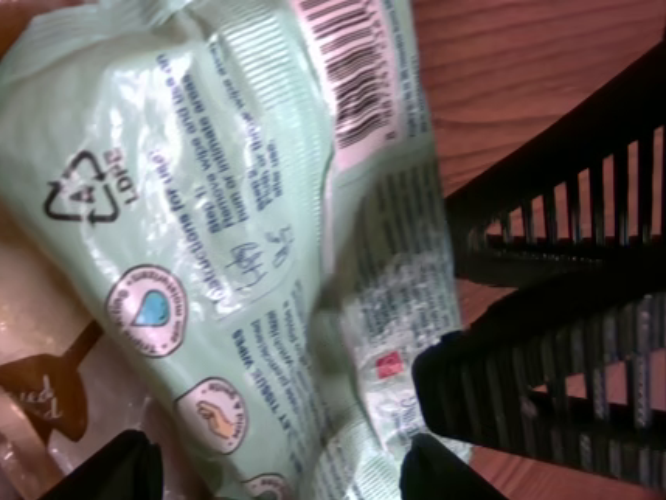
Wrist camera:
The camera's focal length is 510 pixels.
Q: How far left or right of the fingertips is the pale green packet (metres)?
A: left by 0.011
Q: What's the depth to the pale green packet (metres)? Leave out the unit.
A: 0.067
